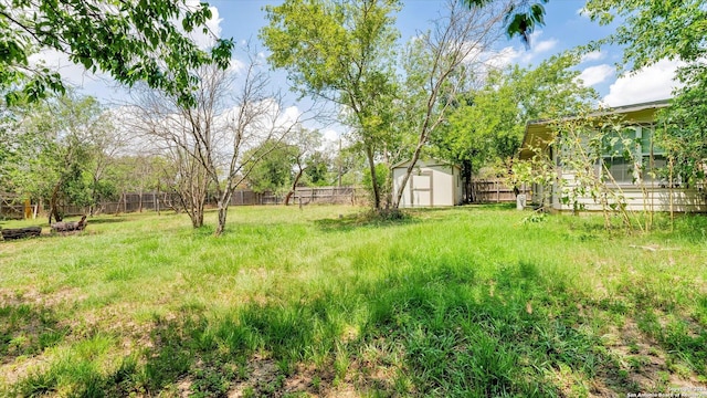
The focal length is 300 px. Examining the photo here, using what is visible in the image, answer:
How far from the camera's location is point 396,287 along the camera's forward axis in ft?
11.0

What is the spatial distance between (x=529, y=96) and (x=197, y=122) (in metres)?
17.6

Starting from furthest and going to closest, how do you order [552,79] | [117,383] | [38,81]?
1. [552,79]
2. [38,81]
3. [117,383]

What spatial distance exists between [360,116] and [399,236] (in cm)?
427

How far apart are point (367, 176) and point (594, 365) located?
14.0 m

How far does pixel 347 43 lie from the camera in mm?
8773

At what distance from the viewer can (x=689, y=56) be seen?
5.66m

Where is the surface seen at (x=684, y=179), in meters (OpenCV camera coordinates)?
(7.27, -0.43, 6.55)

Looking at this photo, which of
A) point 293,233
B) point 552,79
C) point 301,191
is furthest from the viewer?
point 301,191

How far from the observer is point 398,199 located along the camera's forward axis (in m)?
11.2

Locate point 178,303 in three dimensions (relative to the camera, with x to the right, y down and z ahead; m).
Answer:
(-1.99, 1.19, 3.39)

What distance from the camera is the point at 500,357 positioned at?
205 cm

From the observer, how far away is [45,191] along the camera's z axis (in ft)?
39.9

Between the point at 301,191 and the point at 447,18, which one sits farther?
the point at 301,191

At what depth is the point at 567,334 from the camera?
236 cm

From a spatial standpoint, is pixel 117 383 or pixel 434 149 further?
pixel 434 149

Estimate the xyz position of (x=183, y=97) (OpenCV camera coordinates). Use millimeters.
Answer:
(-2066, -1232, 3633)

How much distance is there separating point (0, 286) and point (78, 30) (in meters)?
4.17

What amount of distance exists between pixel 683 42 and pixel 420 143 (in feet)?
20.7

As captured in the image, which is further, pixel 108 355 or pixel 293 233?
pixel 293 233

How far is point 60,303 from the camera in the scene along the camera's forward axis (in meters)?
3.58

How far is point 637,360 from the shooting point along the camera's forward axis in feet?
6.62

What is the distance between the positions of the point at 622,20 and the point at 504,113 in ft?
30.6
